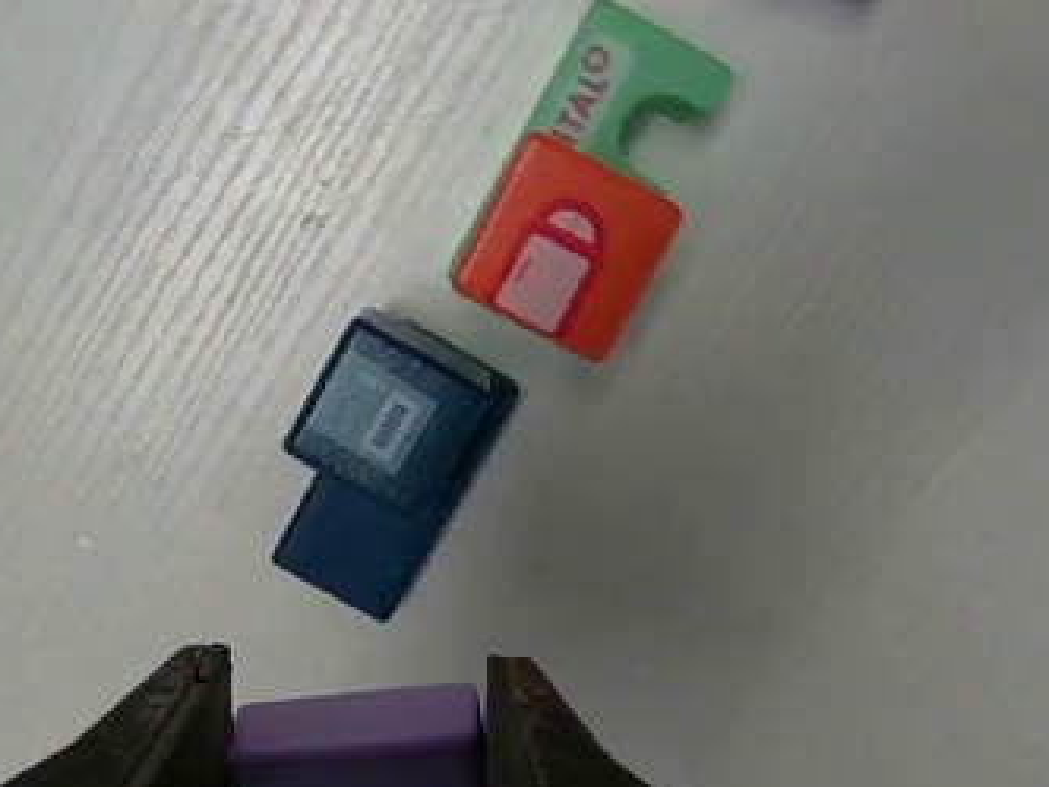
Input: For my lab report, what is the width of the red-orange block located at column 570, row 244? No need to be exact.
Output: 3 cm
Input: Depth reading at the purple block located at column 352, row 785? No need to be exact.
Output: 14 cm
